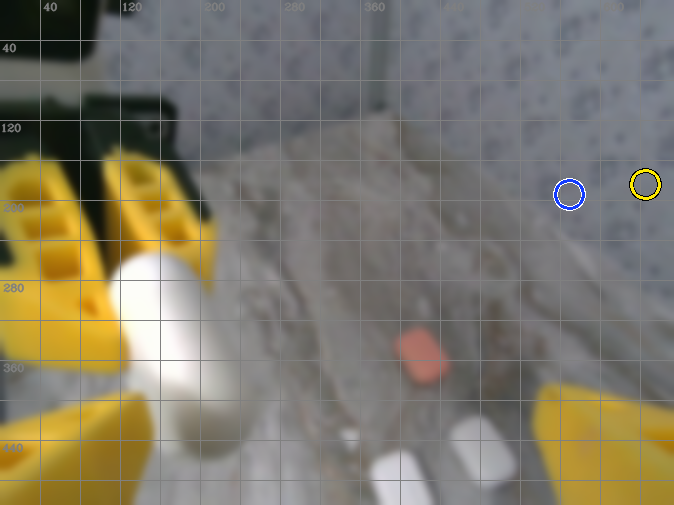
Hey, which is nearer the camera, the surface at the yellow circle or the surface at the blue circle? The surface at the yellow circle
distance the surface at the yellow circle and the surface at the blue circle About 0.100 m
